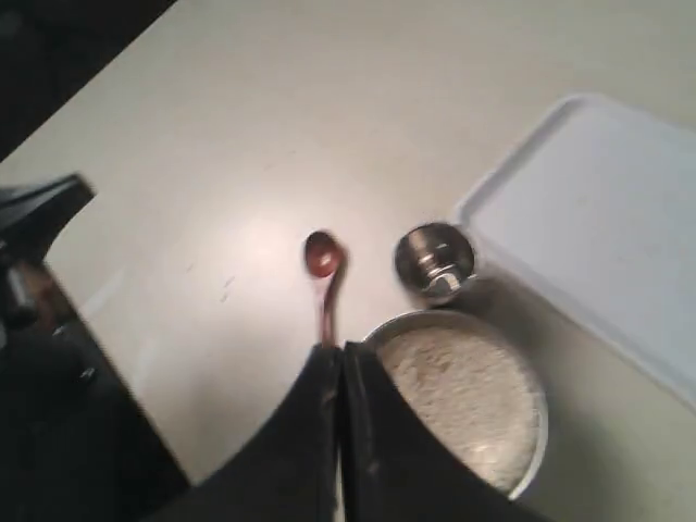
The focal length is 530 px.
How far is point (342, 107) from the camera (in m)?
0.639
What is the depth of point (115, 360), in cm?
57.8
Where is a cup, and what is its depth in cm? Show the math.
Location: (435, 260)
Edges: (407, 289), (462, 233)
Apparent span = sqrt((462 - 407)**2 + (289 - 233)**2) = 78 px
Real span ~ 6.0 cm
Distance = focal length * real span / apparent span = 530 * 6.0 / 78 = 40.8 cm
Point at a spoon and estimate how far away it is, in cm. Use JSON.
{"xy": [323, 260], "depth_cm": 52.1}
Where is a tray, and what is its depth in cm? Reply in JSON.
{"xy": [609, 218], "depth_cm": 45.4}
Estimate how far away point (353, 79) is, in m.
0.655
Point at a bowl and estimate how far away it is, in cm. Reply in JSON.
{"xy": [462, 315], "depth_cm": 37.7}
